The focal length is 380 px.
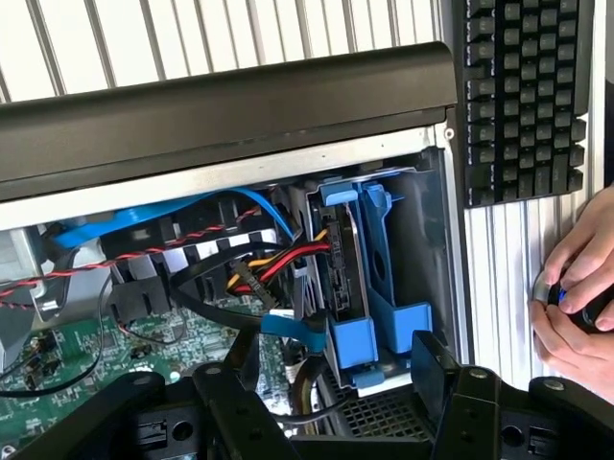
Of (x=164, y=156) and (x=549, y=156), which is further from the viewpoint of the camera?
(x=549, y=156)

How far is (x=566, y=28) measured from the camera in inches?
12.53

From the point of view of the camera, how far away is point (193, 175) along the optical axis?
0.520 ft

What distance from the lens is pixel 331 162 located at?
16.8 cm

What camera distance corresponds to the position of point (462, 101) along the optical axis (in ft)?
1.077

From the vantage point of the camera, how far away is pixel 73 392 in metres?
0.317

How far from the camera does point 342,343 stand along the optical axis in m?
0.202

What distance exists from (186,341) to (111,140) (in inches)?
8.75

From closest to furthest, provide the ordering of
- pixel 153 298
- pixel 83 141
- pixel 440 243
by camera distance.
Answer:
pixel 83 141 < pixel 440 243 < pixel 153 298

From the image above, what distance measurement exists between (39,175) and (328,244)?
125 millimetres

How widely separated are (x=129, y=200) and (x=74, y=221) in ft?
0.123

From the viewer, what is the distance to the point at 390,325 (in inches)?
8.34

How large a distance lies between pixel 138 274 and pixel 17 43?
20.8 cm

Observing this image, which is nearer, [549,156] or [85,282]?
[85,282]

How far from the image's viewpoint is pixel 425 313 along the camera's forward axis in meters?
0.207

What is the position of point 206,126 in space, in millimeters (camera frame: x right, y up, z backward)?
(-41, 44, -154)

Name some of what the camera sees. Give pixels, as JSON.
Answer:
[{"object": "cables", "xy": [288, 260]}]

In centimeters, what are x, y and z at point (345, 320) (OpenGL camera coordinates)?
(2.1, -4.6, -20.2)
